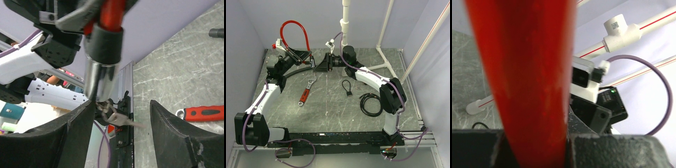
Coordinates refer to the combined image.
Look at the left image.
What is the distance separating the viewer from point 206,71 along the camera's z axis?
1.274 feet

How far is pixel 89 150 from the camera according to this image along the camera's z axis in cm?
69.6

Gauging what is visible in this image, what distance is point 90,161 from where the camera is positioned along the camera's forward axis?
2.127ft

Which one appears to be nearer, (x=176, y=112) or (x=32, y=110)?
(x=176, y=112)

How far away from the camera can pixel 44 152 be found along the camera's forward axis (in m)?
0.062

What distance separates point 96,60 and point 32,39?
0.869ft

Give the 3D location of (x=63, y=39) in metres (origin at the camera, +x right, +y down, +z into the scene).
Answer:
(-0.082, -0.076, 0.268)

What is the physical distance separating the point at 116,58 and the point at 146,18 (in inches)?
20.88

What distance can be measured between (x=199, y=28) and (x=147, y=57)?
0.233m

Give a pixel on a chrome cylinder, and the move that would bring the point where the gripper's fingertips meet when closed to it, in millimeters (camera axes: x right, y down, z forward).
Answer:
(99, 80), offset (-19, -20, -36)

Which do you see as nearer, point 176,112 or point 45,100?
point 176,112

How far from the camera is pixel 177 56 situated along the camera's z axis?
51.0cm

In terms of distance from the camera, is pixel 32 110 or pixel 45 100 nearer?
pixel 45 100

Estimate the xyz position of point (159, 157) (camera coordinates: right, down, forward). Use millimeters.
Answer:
(31, 48, 96)

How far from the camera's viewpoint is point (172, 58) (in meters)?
0.521

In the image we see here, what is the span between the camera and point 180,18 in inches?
21.40

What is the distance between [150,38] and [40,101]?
47.0cm

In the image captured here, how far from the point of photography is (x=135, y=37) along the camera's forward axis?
2.077ft
